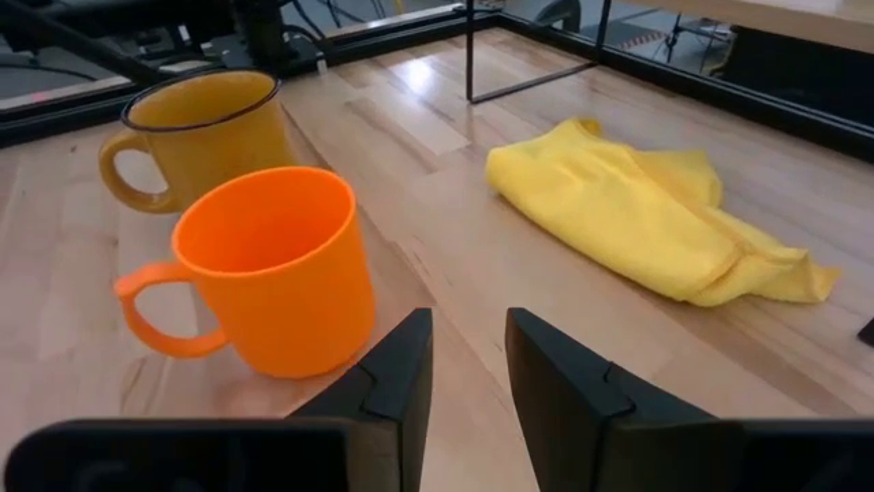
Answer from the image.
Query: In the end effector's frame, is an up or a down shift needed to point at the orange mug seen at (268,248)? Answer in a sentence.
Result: In the end effector's frame, the vertical direction toward the orange mug seen at (268,248) is down.
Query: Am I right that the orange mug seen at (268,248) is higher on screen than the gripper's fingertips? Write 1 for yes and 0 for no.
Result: 1.
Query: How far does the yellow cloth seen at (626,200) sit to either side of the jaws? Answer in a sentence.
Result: To be in line with the yellow cloth seen at (626,200), the fingertips should slide 11.9 cm to the right.
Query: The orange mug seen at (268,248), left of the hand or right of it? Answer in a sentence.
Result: The orange mug seen at (268,248) lies to the gripper's left.
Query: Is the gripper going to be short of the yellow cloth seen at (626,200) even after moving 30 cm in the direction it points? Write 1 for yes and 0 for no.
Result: 0
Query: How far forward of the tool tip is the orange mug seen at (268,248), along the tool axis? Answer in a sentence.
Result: Along where the gripper points, the separation between its tips and the orange mug seen at (268,248) is 14.3 cm.
